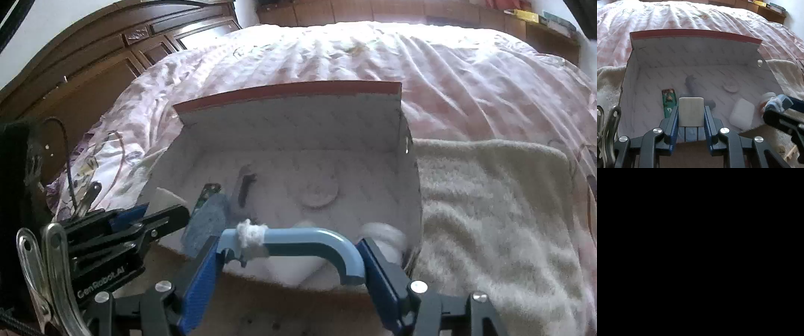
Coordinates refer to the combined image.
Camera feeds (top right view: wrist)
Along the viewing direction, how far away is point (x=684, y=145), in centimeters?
15.5

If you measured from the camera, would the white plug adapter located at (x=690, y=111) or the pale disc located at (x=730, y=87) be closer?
white plug adapter

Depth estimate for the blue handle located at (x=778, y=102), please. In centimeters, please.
11.3

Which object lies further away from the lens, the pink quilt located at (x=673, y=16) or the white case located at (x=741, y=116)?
pink quilt

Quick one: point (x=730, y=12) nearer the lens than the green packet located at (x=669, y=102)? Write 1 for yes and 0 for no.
0

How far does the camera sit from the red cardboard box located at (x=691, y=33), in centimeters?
18.8

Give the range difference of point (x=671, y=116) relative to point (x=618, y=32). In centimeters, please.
-18.9

